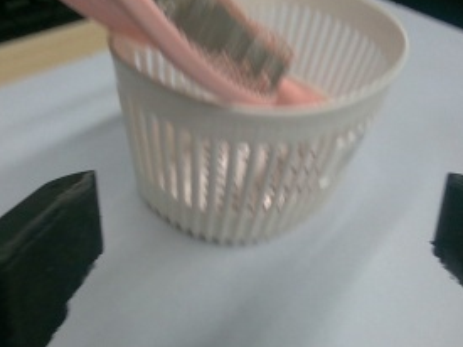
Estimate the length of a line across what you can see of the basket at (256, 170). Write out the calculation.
Physical size ~ 16.1 cm
Edge pixels: (133, 166), (406, 33)
Apparent size = sqrt((406 - 133)**2 + (166 - 33)**2) = 304 px
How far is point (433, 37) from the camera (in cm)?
44.0
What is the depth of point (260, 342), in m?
0.175
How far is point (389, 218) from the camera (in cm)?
23.8
